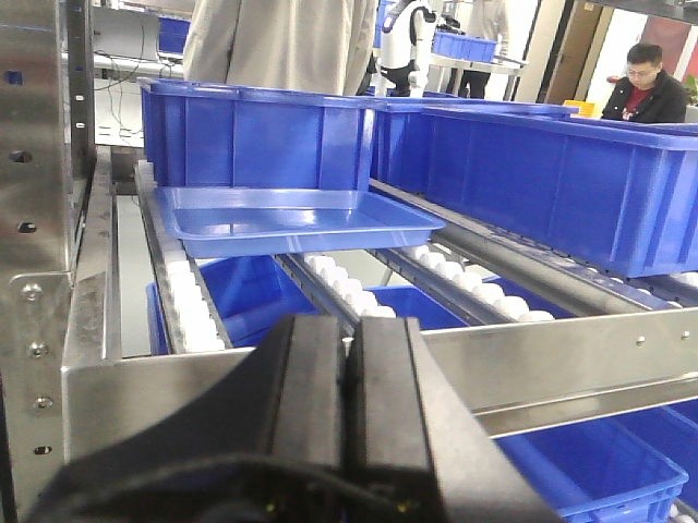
[INFO] the blue tray at (288, 221) depth from viewpoint: 30 inches
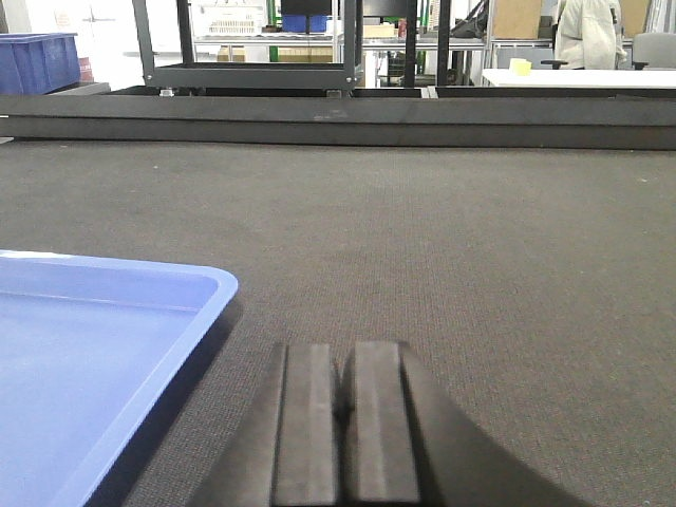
[INFO] the spot at pixel (212, 464) depth from viewpoint: 11 inches
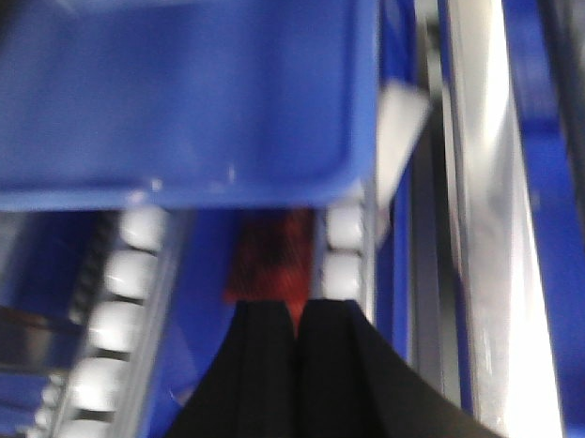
[INFO] the blue tray at (180, 98) depth from viewpoint: 13 inches
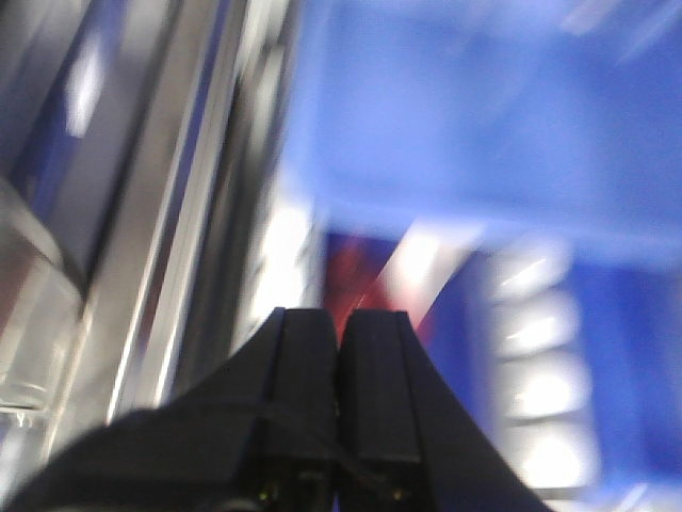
[INFO] the blue tray at (478, 107) depth from viewpoint: 15 inches
